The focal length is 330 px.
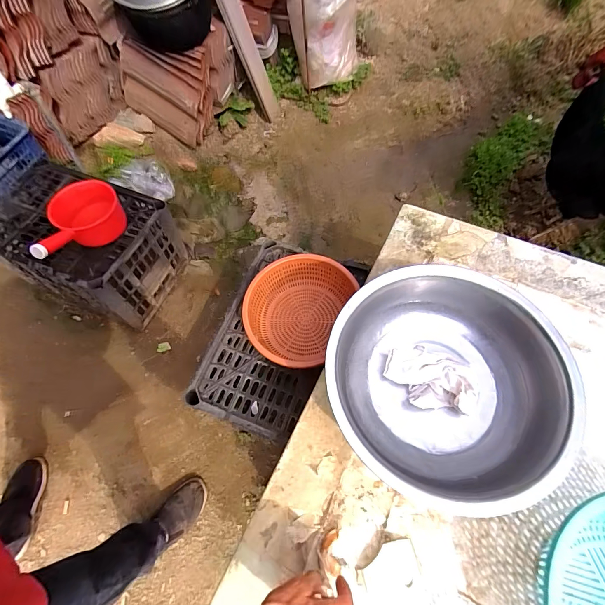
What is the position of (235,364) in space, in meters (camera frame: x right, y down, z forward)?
(-0.164, 0.151, 0.800)

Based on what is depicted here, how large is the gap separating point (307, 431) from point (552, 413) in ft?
1.16

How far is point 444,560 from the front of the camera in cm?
45.3

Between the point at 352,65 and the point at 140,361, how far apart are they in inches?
61.24

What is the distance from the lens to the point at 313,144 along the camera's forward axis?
5.100ft

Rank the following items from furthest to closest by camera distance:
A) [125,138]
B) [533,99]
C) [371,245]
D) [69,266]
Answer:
[533,99] > [125,138] > [371,245] > [69,266]

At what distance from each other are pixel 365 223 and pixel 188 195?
2.705ft

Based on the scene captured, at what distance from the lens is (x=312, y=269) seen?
0.83 metres

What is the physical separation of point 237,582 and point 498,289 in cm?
56.9

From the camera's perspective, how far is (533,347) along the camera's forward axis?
50.0 centimetres

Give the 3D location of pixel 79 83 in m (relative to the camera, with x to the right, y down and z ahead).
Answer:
(-0.938, -0.923, 1.388)

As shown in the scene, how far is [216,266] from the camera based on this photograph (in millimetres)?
1294

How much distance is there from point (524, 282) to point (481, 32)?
176.0cm

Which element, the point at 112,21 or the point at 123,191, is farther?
the point at 112,21

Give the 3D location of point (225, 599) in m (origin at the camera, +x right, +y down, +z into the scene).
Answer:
(-0.103, 0.399, 0.443)

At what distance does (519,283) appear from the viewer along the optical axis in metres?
0.63

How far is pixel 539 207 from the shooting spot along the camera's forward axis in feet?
3.99

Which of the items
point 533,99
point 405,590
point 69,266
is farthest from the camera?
point 533,99

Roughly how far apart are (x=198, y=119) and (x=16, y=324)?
1054 millimetres

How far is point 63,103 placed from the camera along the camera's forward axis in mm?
1355

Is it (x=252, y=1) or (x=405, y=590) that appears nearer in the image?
(x=405, y=590)

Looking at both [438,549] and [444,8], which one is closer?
[438,549]

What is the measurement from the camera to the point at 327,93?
155.9cm
